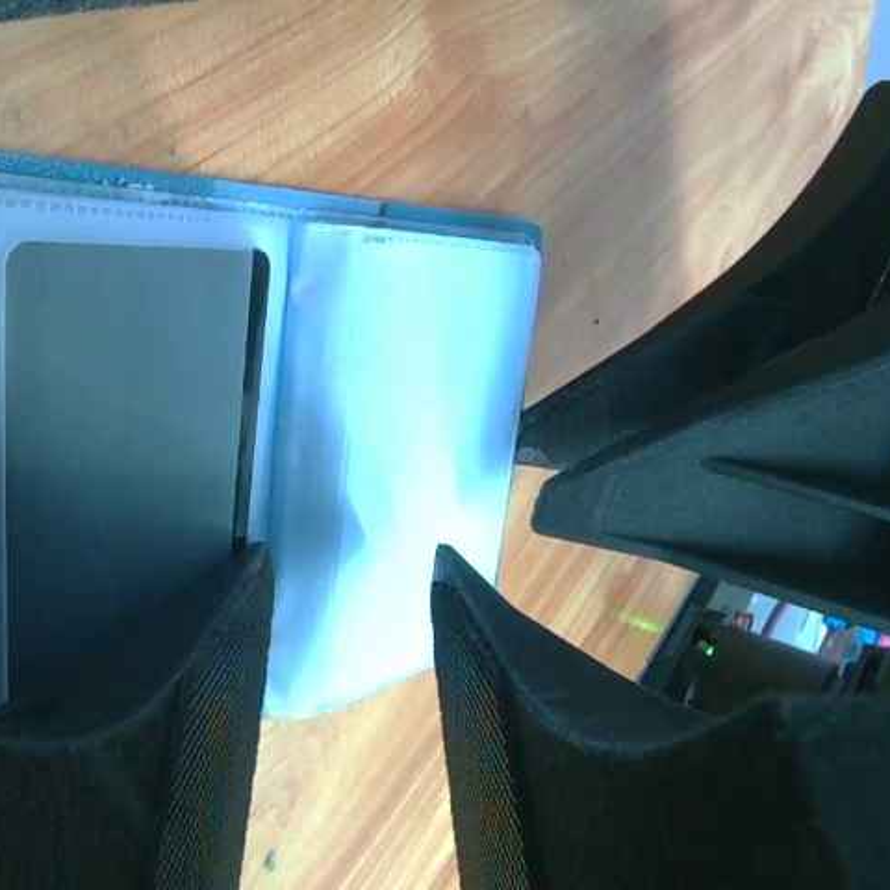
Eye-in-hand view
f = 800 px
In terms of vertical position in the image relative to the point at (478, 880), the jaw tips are further up.
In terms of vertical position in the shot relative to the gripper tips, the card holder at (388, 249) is further up.
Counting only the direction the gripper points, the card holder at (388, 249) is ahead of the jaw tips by 39 mm.
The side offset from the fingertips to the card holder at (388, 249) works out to 8 mm right.
